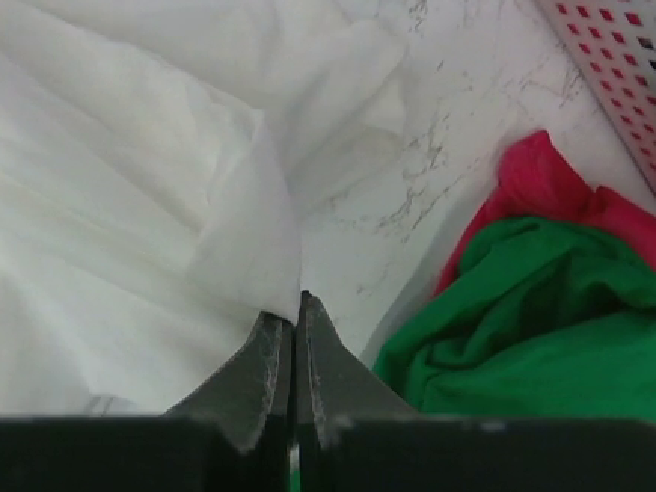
distance the cloth near column 50, row 169 and pixel column 519, row 101
Reply in plain English.
I get 19.5 centimetres.
Depth to pixel column 261, row 335, please. Reply in plain English.
The depth is 11.5 centimetres.
Tell me the distance from the viewpoint to the cloth near column 50, row 169. Reply in plain English.
About 17.0 centimetres from the camera.
Is pixel column 219, row 157 farther from the camera than pixel column 602, row 123?
No.
10 centimetres: is pixel column 519, row 101 farther than that from the camera?
Yes.
Need depth of pixel column 321, row 343 from the camera. Reply in plain English.
11.0 centimetres from the camera.
Which lies at the greater depth: pixel column 603, row 406 or pixel column 282, row 38? Reply in plain English.
Pixel column 603, row 406, by depth.
